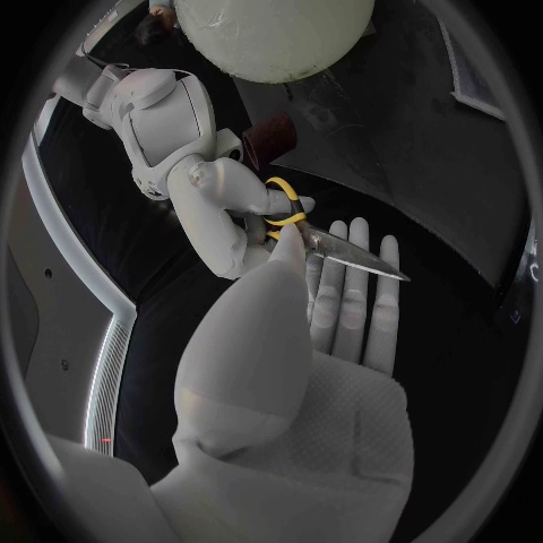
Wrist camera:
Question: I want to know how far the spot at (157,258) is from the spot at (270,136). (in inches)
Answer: 50.2 inches

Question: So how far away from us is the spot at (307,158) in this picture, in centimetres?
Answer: 32.3 centimetres

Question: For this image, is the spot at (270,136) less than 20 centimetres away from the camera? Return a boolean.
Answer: false

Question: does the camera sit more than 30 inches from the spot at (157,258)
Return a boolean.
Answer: true

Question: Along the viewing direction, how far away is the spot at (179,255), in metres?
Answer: 1.149 metres

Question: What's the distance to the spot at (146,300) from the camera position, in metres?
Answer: 1.188 metres

